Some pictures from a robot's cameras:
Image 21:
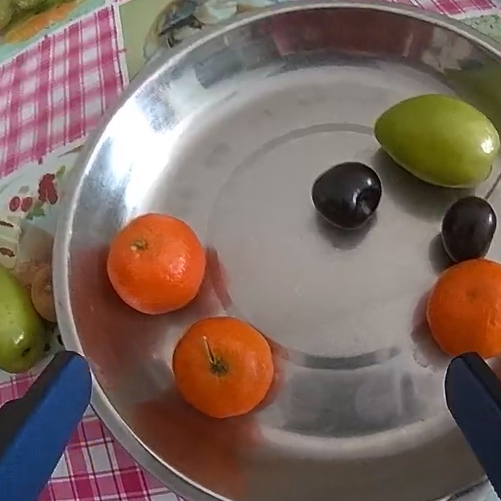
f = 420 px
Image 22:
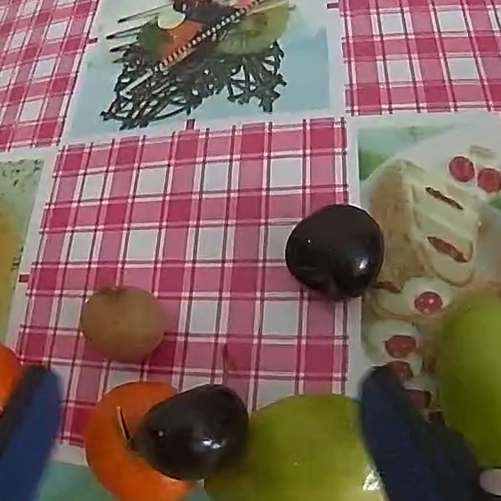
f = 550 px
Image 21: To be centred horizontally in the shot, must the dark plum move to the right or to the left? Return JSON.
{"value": "left"}
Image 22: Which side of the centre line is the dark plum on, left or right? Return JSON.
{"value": "right"}
